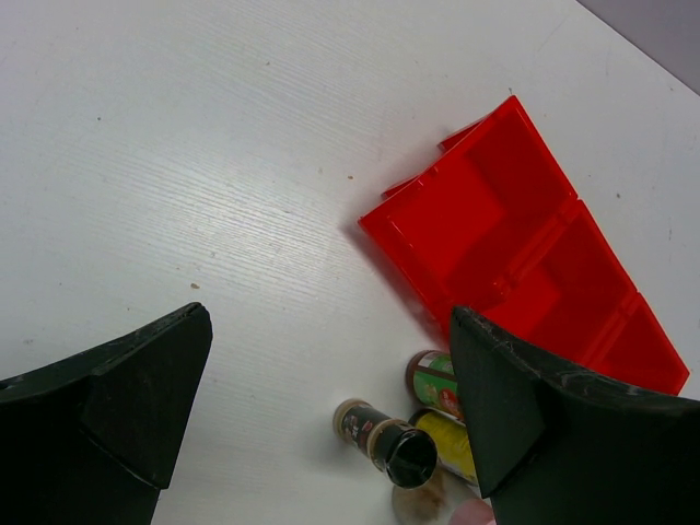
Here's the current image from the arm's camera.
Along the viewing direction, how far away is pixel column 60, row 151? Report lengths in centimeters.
32.2 cm.
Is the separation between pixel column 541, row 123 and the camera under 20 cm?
No.
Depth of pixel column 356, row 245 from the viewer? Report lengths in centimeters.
40.8 cm.
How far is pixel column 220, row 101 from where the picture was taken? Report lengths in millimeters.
369 mm.
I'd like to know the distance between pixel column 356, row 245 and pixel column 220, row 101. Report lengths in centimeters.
17.5 cm.
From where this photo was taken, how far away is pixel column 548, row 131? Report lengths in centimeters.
51.3 cm.
